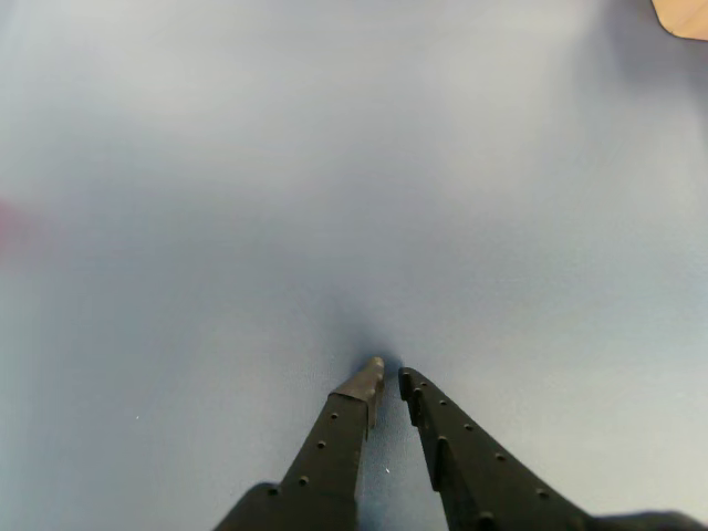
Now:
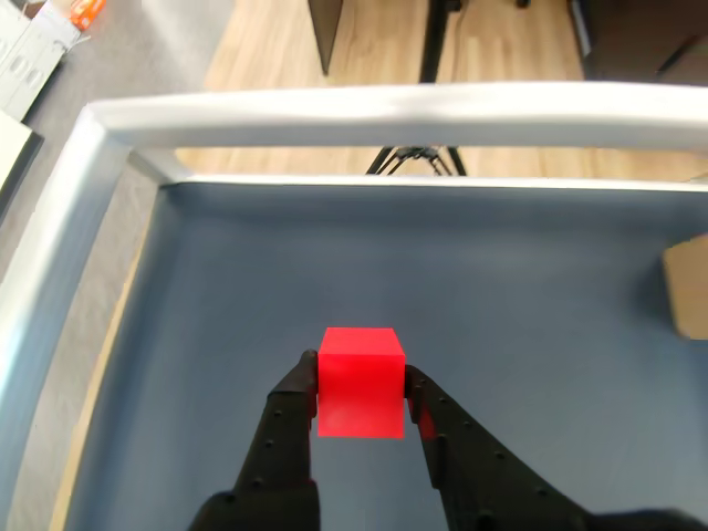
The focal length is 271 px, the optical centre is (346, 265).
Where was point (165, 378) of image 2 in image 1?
out of view
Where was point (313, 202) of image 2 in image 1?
out of view
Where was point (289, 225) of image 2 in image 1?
out of view
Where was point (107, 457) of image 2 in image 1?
out of view
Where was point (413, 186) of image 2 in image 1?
out of view
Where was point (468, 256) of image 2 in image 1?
out of view
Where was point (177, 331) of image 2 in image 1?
out of view
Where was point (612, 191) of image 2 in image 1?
out of view
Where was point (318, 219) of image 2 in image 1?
out of view
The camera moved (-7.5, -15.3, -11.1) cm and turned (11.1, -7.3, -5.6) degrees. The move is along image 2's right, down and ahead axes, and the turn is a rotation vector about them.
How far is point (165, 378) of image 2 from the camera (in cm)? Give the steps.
Match in image 1: out of view, so can't triangulate
Depth ≈ 28.6 cm
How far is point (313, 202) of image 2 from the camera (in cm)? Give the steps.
Match in image 1: out of view, so can't triangulate
Depth ≈ 30.3 cm
